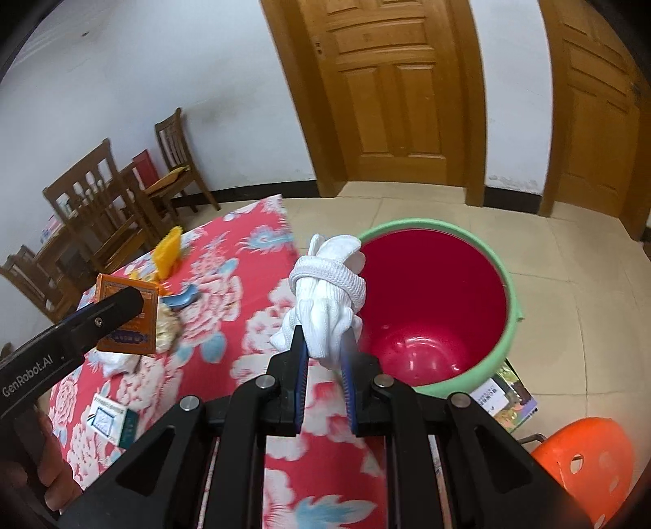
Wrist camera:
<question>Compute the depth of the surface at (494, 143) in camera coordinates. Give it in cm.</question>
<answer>87.0 centimetres</answer>
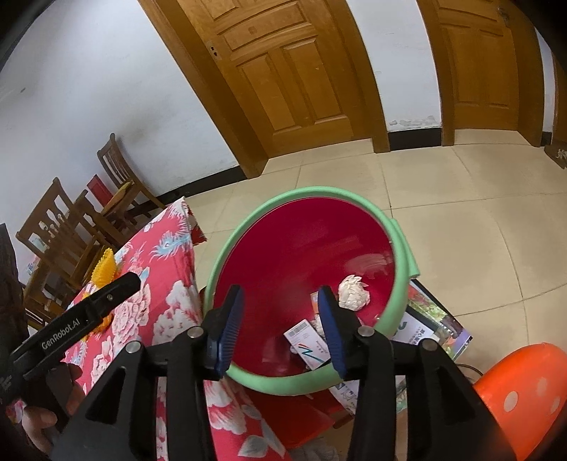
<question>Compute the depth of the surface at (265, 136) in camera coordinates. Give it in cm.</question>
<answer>146.5 centimetres</answer>
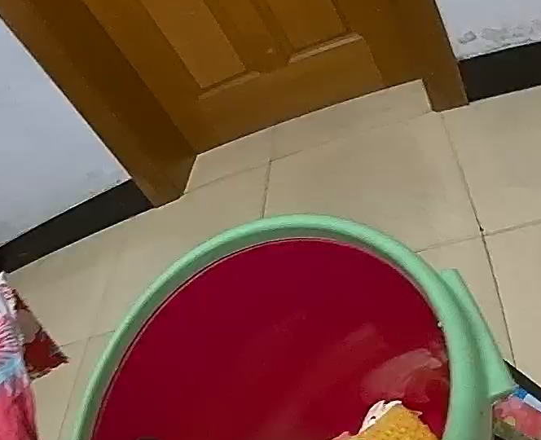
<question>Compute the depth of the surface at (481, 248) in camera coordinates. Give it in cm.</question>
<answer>89.8 centimetres</answer>
